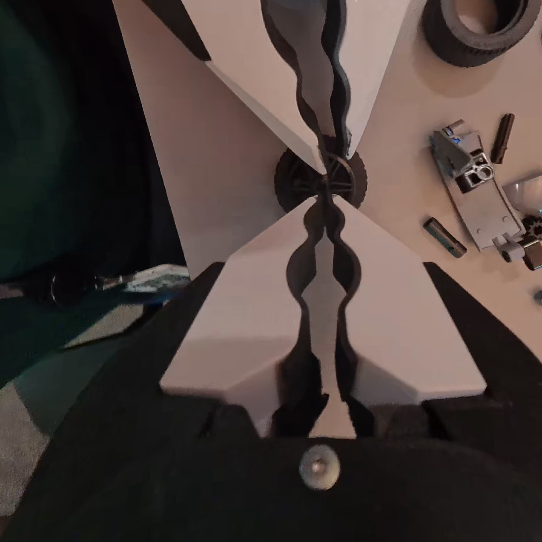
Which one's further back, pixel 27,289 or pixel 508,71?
pixel 27,289
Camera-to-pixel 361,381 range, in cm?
7.3 centimetres
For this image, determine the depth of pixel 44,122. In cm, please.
21.2 centimetres
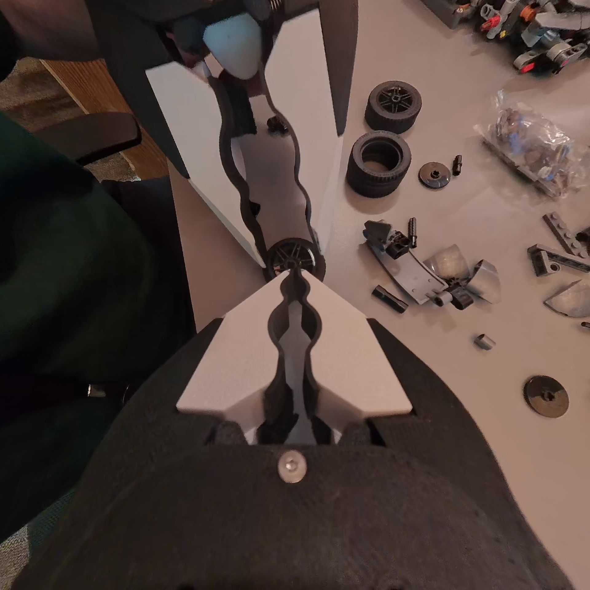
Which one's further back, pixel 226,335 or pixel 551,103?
pixel 551,103
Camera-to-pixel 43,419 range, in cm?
16.3 centimetres
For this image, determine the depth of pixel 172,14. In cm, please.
8.7 centimetres
